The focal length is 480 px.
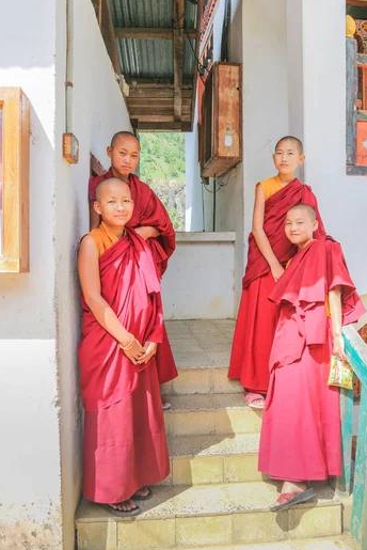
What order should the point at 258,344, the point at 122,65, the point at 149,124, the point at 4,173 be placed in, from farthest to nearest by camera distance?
the point at 149,124, the point at 122,65, the point at 258,344, the point at 4,173

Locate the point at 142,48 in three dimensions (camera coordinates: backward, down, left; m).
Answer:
(-7.55, -3.53, 0.64)

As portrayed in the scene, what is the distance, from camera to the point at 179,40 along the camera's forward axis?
656cm

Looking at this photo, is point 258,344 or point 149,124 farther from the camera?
point 149,124

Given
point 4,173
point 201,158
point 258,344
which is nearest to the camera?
point 4,173

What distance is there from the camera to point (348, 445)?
8.40 ft

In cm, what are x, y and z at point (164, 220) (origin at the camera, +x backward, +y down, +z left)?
(-294, -33, 11)

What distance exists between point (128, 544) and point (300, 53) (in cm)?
316

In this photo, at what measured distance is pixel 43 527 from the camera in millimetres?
2098

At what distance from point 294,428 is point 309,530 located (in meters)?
0.54

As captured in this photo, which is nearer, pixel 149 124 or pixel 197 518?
pixel 197 518

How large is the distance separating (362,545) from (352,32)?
3195 millimetres

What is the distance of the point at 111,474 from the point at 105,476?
33mm

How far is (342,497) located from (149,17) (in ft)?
20.6

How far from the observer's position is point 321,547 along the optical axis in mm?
2382

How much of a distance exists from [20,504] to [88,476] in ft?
1.12

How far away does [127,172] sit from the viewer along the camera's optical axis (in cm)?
284

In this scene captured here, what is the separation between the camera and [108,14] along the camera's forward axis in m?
5.55

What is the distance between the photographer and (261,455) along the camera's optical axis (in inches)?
101

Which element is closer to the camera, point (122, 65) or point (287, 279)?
point (287, 279)

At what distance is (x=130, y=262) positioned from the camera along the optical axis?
2421 millimetres

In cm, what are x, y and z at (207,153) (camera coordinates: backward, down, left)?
(-588, -148, -29)

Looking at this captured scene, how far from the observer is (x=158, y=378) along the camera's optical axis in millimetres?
2836
